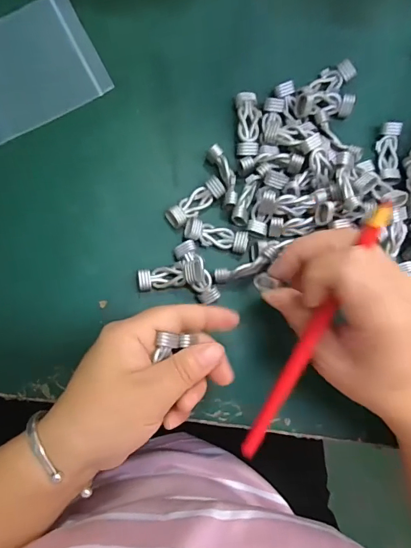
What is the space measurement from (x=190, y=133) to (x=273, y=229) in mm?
94

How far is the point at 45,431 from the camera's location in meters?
0.201

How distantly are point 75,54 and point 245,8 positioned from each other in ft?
0.425

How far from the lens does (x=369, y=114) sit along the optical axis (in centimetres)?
32.9

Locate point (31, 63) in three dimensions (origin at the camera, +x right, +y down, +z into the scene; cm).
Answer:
(-12.7, -15.1, 29.4)

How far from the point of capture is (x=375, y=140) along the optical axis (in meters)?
0.328

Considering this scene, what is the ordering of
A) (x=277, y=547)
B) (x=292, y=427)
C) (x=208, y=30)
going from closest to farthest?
(x=277, y=547) → (x=292, y=427) → (x=208, y=30)

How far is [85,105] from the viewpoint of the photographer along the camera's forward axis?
29.1cm

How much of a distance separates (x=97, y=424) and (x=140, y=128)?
208 mm

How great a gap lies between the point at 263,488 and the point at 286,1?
393mm

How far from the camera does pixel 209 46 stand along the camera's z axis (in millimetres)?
316

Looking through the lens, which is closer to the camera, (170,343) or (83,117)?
(170,343)

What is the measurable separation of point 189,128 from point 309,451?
0.344m

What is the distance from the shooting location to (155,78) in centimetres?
30.7

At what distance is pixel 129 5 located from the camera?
309 mm

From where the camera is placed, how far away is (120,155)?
294 millimetres

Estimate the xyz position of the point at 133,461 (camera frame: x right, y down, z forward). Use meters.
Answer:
(-0.066, 0.170, 0.343)

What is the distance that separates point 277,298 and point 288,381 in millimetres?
51

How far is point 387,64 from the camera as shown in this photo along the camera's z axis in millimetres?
338

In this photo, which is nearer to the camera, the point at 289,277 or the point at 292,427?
the point at 289,277

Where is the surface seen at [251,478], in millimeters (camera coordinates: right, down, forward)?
(41, 187, 352)

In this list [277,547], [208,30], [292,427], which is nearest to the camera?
[277,547]

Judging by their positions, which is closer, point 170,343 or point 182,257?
point 170,343
